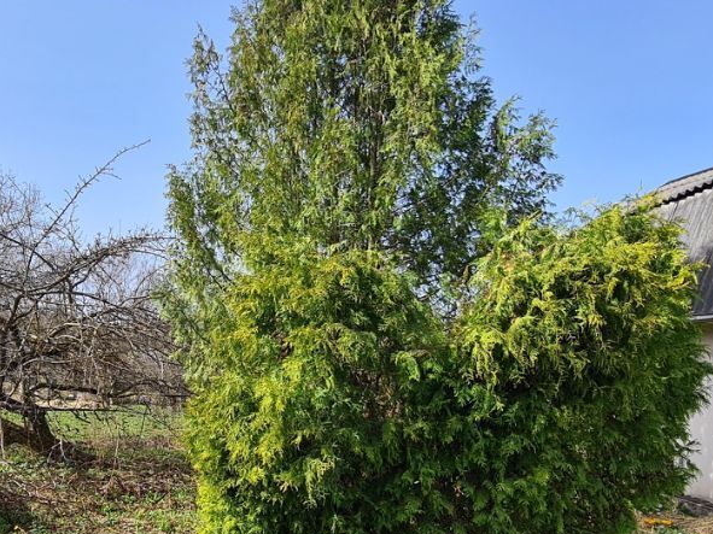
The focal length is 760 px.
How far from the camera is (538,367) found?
547 centimetres

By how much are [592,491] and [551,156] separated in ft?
10.6

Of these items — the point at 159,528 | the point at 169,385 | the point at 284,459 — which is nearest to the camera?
the point at 284,459

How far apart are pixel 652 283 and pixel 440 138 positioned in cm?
262

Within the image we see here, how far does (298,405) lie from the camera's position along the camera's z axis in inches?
193

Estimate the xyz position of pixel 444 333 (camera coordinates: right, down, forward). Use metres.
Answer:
(0.60, 0.47, 5.63)

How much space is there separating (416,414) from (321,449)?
74cm

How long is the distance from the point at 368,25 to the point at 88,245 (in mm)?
4136

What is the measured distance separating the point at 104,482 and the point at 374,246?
425 centimetres

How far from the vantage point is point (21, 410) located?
883cm

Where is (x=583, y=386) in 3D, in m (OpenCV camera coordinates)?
(1.48, 0.80, 5.52)

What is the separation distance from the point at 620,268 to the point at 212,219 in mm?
4096

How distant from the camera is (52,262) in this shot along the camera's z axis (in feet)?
29.4

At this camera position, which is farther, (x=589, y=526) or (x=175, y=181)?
(x=175, y=181)

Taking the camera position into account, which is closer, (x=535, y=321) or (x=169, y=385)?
(x=535, y=321)

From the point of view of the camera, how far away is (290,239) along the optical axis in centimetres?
581

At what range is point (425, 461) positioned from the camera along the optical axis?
17.6 ft

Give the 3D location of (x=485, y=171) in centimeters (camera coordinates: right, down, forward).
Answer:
(119, -92, 762)

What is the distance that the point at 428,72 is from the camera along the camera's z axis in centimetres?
719

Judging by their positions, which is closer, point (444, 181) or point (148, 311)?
point (444, 181)

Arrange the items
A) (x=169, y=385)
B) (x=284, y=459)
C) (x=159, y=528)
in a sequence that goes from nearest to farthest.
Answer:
(x=284, y=459)
(x=159, y=528)
(x=169, y=385)

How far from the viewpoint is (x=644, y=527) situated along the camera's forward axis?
25.9 feet

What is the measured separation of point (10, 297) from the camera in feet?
28.8
